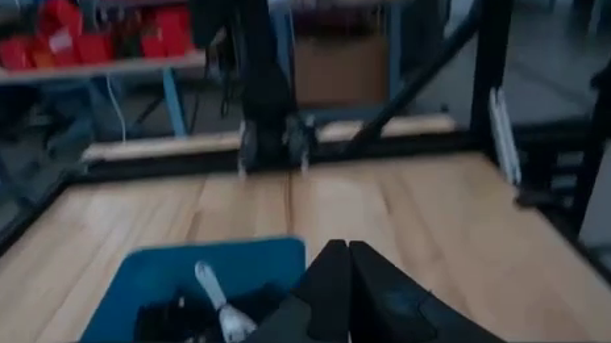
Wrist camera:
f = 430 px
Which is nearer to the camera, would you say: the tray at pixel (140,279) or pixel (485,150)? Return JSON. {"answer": "tray at pixel (140,279)"}
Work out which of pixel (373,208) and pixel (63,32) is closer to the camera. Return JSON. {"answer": "pixel (373,208)"}
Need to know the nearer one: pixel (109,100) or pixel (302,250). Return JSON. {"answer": "pixel (302,250)"}
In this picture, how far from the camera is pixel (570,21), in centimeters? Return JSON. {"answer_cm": 515.8}
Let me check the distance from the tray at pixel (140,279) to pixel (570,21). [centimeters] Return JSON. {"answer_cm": 612.4}
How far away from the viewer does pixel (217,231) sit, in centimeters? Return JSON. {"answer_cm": 59.4}
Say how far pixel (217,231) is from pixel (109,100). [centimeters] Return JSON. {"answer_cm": 324.9}
